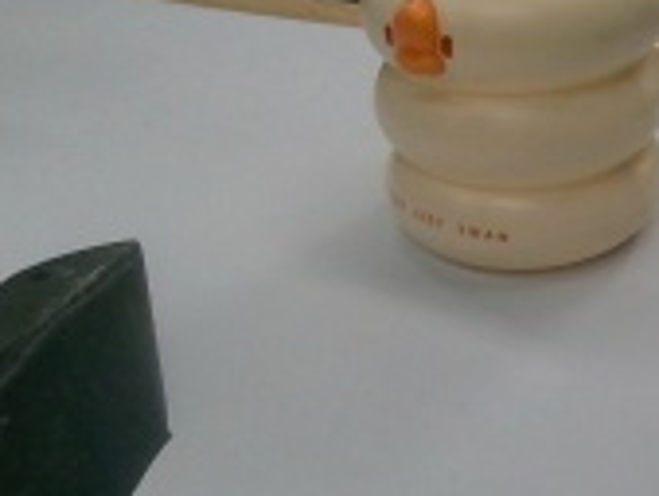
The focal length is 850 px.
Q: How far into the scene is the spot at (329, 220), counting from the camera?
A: 346 mm.
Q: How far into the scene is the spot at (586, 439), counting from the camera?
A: 217 mm.
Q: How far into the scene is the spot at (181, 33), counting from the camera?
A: 587 mm.
